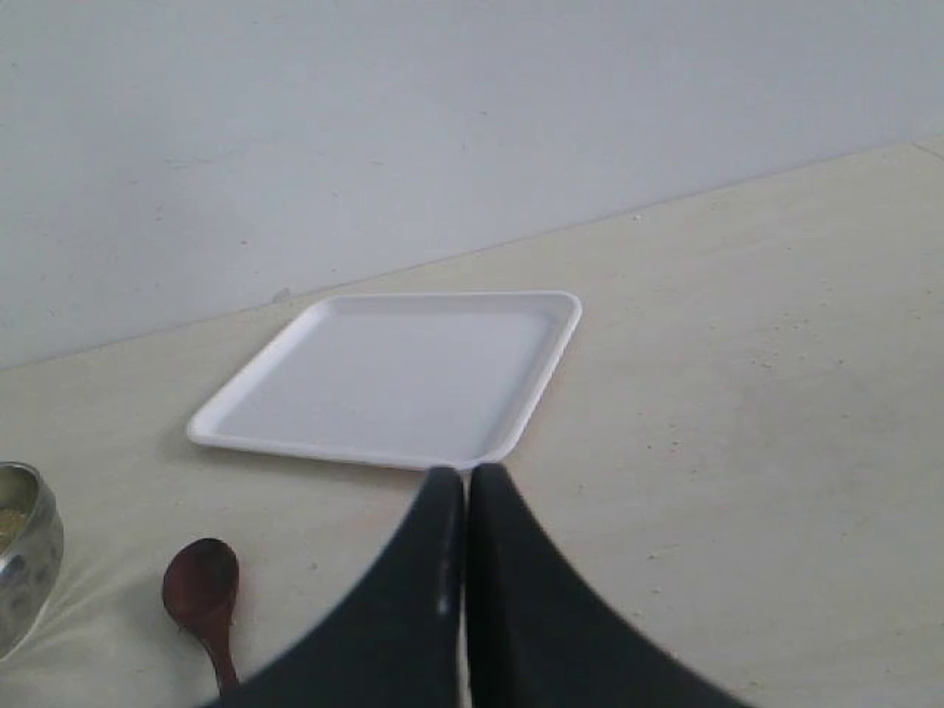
pre-approach fingertip alignment for the spoon: Left 14.0 centimetres, then down 19.2 centimetres
pre-approach fingertip alignment for the round metal bowl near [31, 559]: Left 23.2 centimetres, then down 18.5 centimetres
camera-to-spoon distance: 39.1 centimetres
end effector to the round metal bowl axial: 22.7 centimetres
